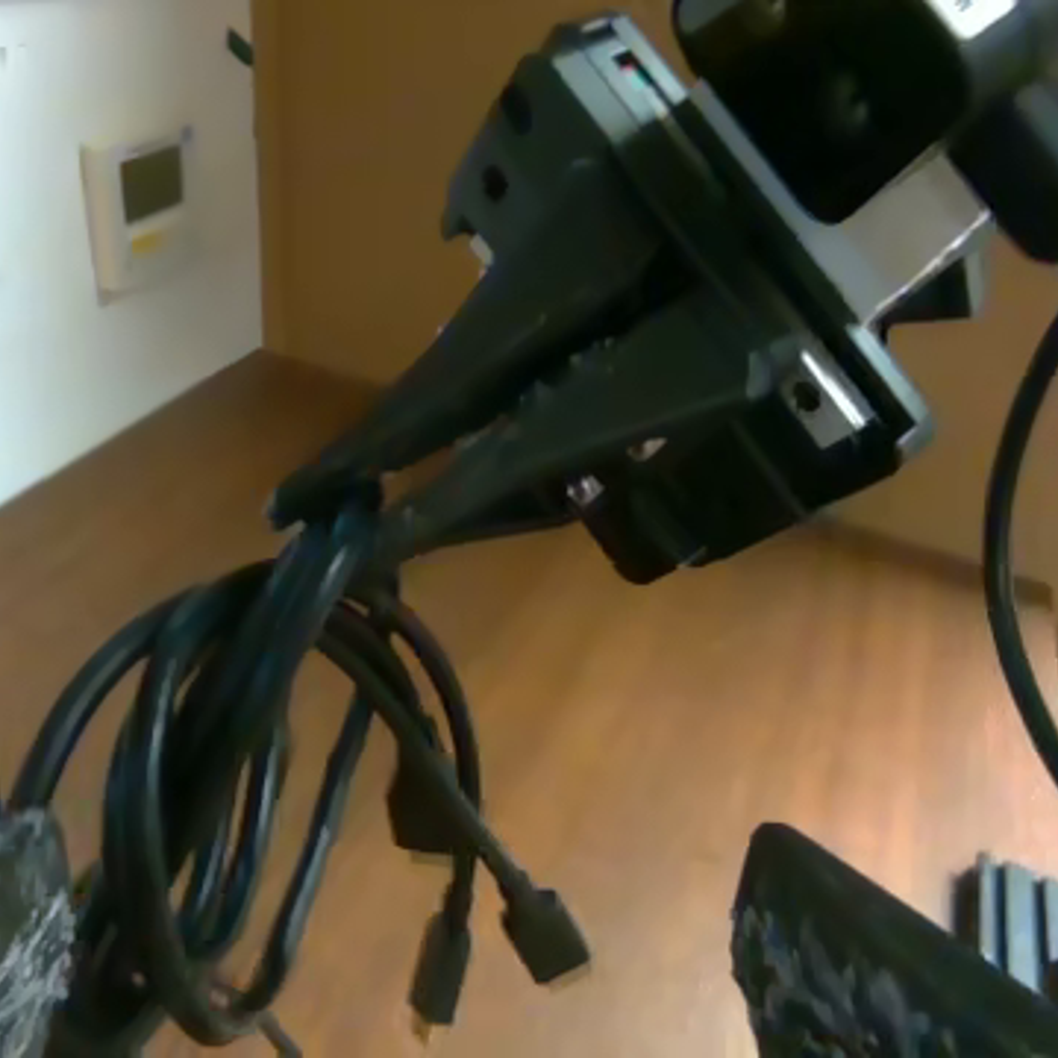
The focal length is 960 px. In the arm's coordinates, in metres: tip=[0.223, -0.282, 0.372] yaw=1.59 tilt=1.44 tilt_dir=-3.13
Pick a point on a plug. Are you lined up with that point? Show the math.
Plug: pixel (542, 927)
Where the gripper would land if it went straight down: below the image
Offset right in the image ≈ 0.029 m
Offset up in the image ≈ 0.056 m
Image right, in the arm's axes = (cos(yaw), sin(yaw)) = (cos(1.59), sin(1.59)) = (-0.019, 1.000)
Image up, in the arm's axes = (-sin(yaw), cos(yaw)) = (-1.000, -0.019)
Move = offset right × image right + offset up × image up = 0.029 × (-0.019, 1.000) + 0.056 × (-1.000, -0.019) = (-0.057, 0.028) m
Goal = tip + move = (0.223, -0.282) + (-0.057, 0.028) = (0.166, -0.254) m
Distance to move = √((-0.057)² + 0.028²) = 0.064 m
Lined up (within 0.02 m)? 0.064 ≥ 0.02, so no
